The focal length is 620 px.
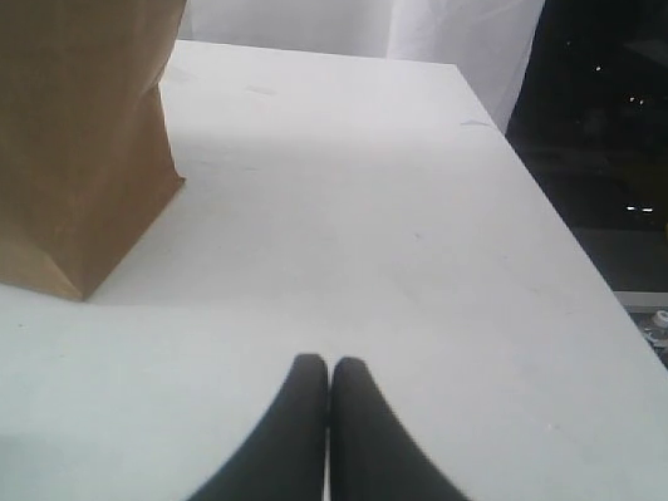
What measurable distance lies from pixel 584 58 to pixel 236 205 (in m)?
2.629

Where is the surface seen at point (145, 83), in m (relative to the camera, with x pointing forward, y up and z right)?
(0.348, 0.094, -0.107)

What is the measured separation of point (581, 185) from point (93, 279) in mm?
1880

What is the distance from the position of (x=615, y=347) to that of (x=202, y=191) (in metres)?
0.291

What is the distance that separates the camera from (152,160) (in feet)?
1.321

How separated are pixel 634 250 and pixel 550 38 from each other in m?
1.304

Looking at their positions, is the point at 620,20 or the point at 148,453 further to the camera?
the point at 620,20

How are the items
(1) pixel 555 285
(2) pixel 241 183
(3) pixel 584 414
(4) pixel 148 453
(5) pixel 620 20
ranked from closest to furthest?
1. (4) pixel 148 453
2. (3) pixel 584 414
3. (1) pixel 555 285
4. (2) pixel 241 183
5. (5) pixel 620 20

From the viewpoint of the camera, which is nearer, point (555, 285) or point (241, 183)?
point (555, 285)

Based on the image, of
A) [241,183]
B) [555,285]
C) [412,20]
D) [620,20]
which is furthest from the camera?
[620,20]

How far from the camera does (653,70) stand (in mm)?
2657

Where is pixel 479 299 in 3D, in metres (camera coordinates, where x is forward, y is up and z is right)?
(0.387, -0.030, 0.090)

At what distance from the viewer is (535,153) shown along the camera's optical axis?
211.5cm

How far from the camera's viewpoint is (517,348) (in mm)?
356

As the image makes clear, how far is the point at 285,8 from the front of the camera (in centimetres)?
77.0

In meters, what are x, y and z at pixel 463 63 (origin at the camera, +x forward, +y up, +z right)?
(0.814, 0.246, 0.171)

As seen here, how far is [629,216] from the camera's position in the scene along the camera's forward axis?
1848 millimetres

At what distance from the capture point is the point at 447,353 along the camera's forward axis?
1.132 ft

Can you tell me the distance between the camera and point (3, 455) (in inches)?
10.38

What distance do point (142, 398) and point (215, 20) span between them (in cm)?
59.0

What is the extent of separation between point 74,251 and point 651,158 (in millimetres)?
2275

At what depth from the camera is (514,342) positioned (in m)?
0.359

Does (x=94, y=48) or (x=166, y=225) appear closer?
(x=94, y=48)
